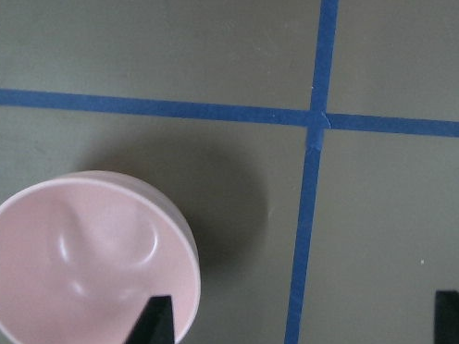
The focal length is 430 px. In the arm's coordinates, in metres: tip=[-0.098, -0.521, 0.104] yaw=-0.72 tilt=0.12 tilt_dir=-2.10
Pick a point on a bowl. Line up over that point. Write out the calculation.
Bowl: pixel (75, 252)
Going straight down, the gripper lands at: (285, 199)
Error right in the image ≈ -0.137 m
Error up in the image ≈ -0.033 m
Image right, in the arm's axes = (cos(yaw), sin(yaw)) = (cos(-0.72), sin(-0.72)) = (0.752, -0.659)
Image up, in the arm's axes = (-sin(yaw), cos(yaw)) = (0.659, 0.752)
Move = error right · image right + error up · image up = -0.137 · (0.752, -0.659) + (-0.033) · (0.659, 0.752) = (-0.125, 0.065) m
New position = tip + move = (-0.098, -0.521) + (-0.125, 0.065) = (-0.223, -0.456) m
Distance to move = √((-0.125)² + 0.065²) = 0.141 m
Lined up before the move (within 0.02 m)? 0.141 ≥ 0.02, so no
